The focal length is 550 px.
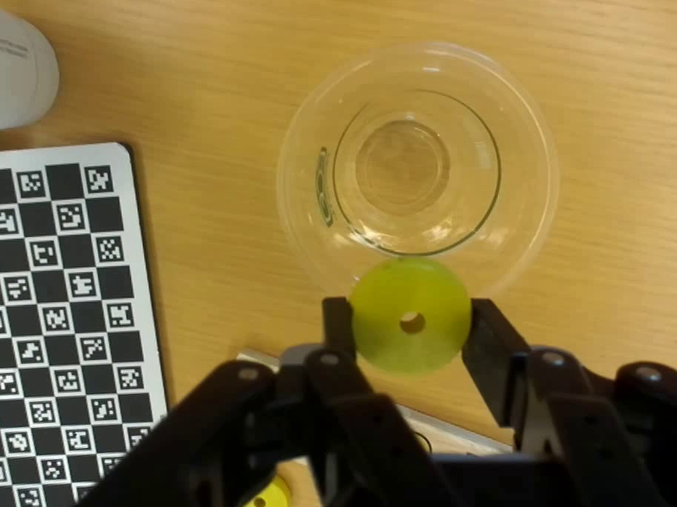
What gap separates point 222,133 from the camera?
29.5 centimetres

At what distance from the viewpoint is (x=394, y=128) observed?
0.287 meters

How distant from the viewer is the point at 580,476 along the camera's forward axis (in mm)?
83

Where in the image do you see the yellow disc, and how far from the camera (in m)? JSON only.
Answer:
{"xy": [411, 297], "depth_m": 0.160}

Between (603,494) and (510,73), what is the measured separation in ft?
0.783

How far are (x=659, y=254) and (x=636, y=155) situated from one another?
5.4cm

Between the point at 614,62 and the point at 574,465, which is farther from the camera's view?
the point at 614,62

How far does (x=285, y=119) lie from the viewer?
29.1cm

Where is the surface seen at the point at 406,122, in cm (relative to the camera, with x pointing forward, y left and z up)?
(28.6, -3.5, 6.8)

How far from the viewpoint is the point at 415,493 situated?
7.7cm

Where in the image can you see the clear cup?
(406,164)

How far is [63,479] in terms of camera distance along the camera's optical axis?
339 millimetres

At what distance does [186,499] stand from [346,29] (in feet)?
0.814

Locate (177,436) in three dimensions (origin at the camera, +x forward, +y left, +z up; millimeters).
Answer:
(96, 29, -33)

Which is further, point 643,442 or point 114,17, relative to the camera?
point 114,17

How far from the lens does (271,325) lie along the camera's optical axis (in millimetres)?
318

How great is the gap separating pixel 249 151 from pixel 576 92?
169 millimetres

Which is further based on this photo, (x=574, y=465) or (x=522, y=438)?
(x=522, y=438)

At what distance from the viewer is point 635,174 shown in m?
0.283
